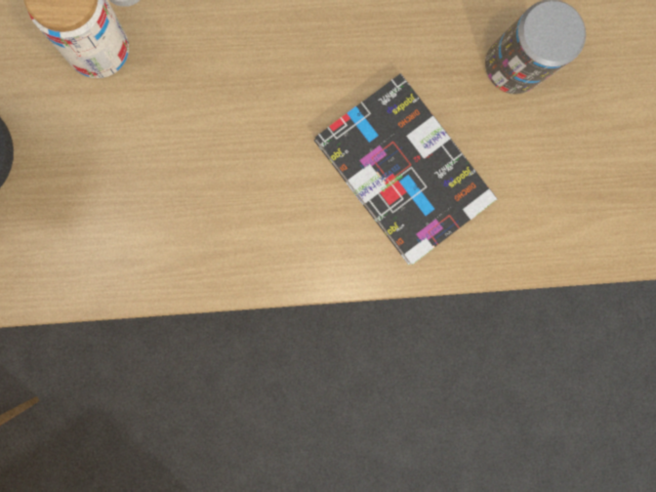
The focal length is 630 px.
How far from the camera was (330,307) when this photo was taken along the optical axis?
1670mm

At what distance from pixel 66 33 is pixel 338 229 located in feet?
1.207

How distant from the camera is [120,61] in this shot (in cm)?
73.3

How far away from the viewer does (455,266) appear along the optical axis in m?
0.784

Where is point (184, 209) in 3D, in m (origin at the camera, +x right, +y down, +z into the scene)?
(-0.173, -0.044, 0.752)

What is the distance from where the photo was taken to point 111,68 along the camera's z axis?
0.731 metres

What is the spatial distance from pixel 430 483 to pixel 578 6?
49.50 inches

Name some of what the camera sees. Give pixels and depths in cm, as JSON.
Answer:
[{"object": "book", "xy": [404, 169], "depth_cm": 76.4}, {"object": "can", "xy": [535, 46], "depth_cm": 69.3}]

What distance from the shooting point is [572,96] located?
0.812 m

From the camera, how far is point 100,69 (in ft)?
2.356

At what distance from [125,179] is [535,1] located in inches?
21.86

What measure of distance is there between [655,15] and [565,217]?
0.284 m

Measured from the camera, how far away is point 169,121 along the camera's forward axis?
756mm

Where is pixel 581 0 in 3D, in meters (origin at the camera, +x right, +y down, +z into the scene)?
(0.317, -0.309, 0.820)

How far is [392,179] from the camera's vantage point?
0.762 metres
